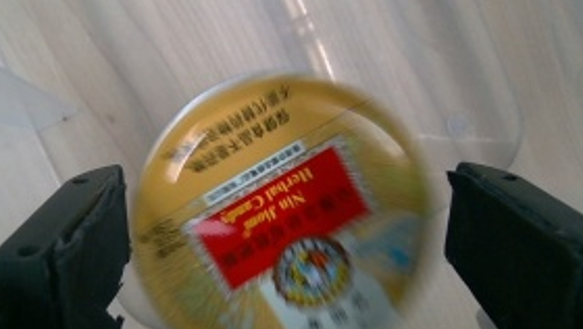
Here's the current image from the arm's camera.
Query: Does the round gold tin at column 282, row 230 lie beyond 50 millimetres of the camera?
Result: yes
Query: So how far away from us is the surface at column 479, row 32 in this picture, in millimetres? No need to be exact. Tell me briefly.
Result: Estimated at 191 millimetres.
Query: Say the depth of the surface at column 200, row 182. Give it in millimetres. No need to be exact. Tell me briefly.
Result: Close to 83 millimetres.
Query: From this vantage point, how far off is the surface at column 429, row 28, in millimetres? No need to be exact. Tell me briefly.
Result: Roughly 186 millimetres.
